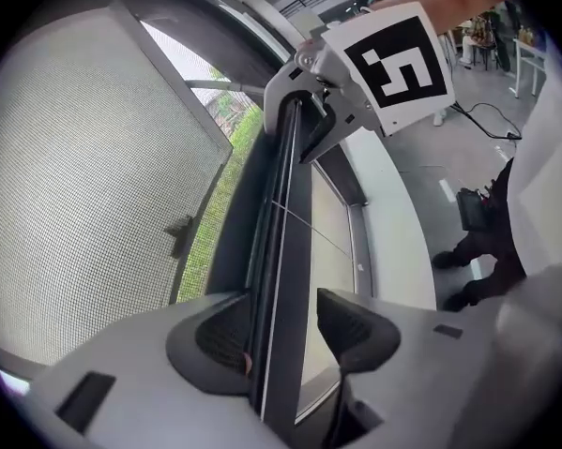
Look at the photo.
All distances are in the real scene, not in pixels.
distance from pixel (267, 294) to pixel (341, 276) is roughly 0.658 metres
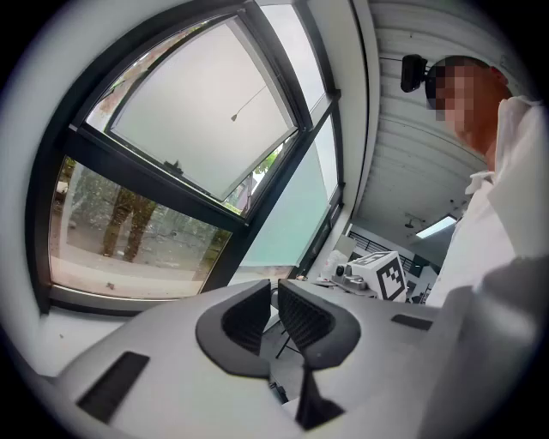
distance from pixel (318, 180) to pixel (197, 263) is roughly 1.505 metres
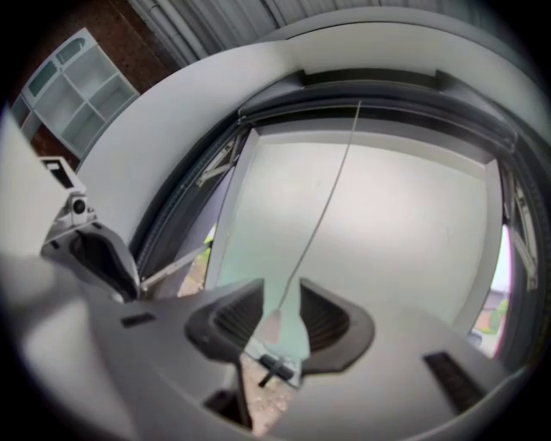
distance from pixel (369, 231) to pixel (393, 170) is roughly 0.162 metres
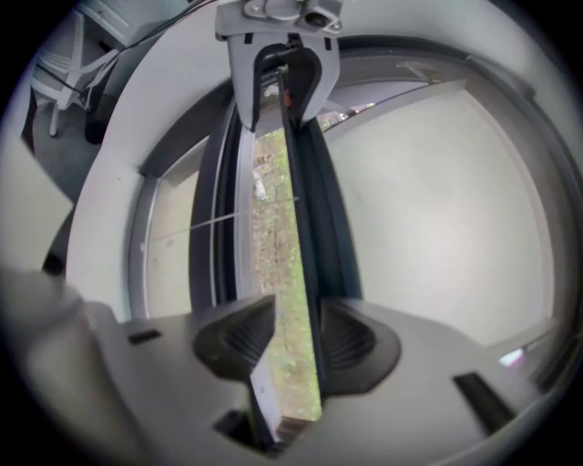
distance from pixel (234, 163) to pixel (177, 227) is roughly 0.732 metres
